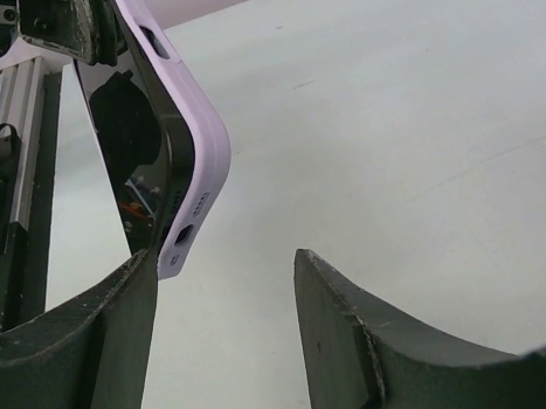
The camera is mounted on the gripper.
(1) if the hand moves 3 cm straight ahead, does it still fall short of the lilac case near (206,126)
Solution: No
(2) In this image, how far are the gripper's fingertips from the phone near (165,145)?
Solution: 1.7 in
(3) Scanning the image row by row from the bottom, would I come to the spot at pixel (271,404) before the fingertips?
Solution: Yes
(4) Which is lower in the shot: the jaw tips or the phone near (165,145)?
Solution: The jaw tips
